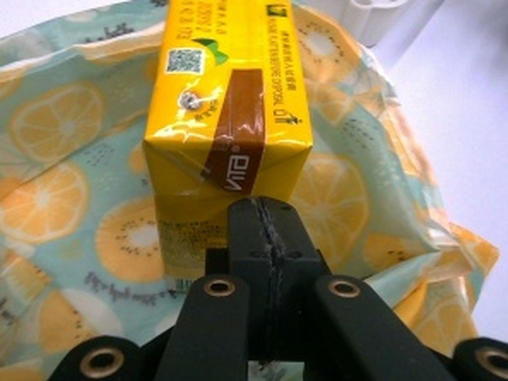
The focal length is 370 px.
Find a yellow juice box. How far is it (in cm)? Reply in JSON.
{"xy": [226, 146], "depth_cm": 9.7}
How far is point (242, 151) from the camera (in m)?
0.099
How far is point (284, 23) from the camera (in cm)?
11.8
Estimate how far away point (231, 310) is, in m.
0.065
